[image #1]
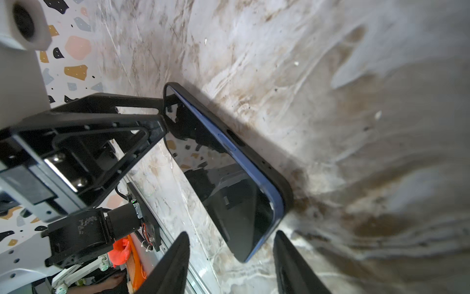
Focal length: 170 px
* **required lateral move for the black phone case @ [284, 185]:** right
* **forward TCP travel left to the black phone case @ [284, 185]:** 0.5 inches
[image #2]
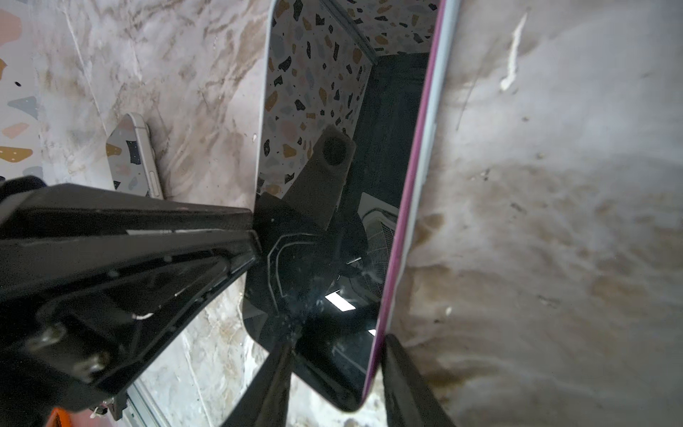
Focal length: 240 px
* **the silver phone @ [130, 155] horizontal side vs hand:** left
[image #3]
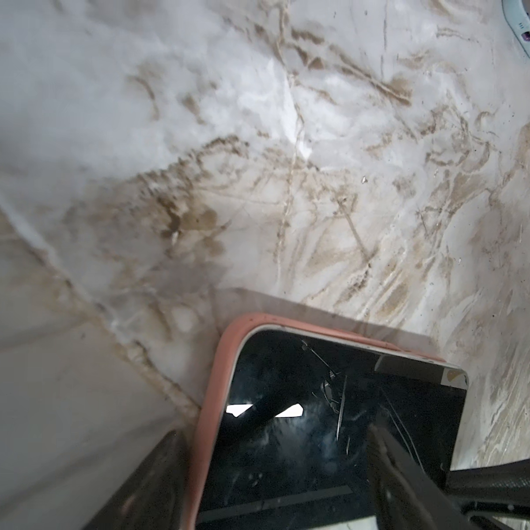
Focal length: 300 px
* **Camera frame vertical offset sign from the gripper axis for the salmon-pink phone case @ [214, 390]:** up
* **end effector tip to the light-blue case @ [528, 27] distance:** 12.4 inches
